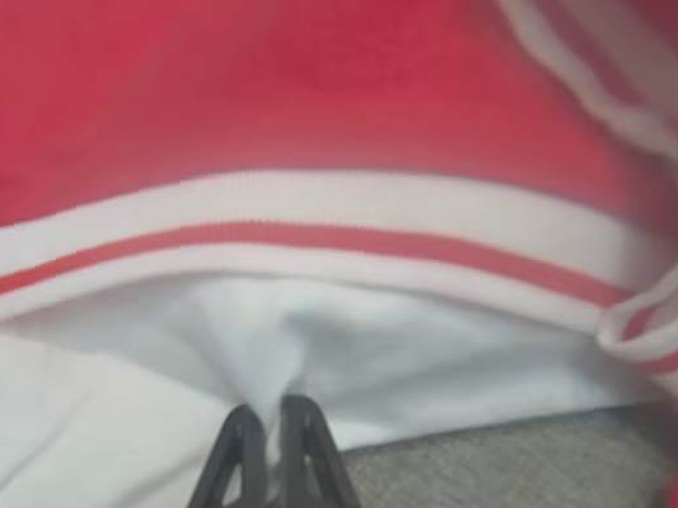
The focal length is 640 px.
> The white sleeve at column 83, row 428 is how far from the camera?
9.7 cm
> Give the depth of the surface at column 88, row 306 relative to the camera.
9.9 cm
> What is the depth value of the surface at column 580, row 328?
9.7 cm
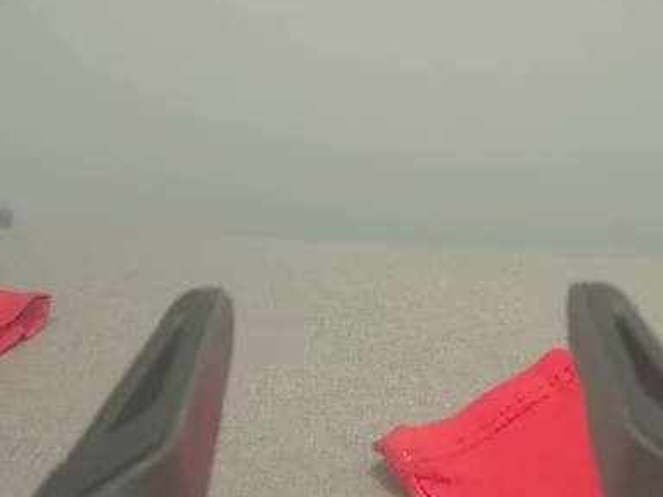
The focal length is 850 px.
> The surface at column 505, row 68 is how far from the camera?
79.9 cm
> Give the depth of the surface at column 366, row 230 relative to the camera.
87.7 cm
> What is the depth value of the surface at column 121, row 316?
43.5 cm
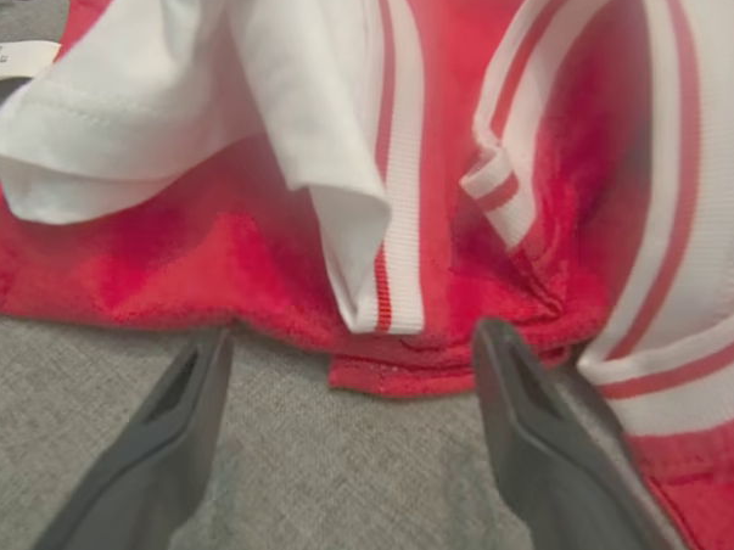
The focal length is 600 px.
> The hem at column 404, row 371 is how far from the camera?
12.6 cm
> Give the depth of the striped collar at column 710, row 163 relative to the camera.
10.6 cm
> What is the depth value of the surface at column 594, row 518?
6.9 cm
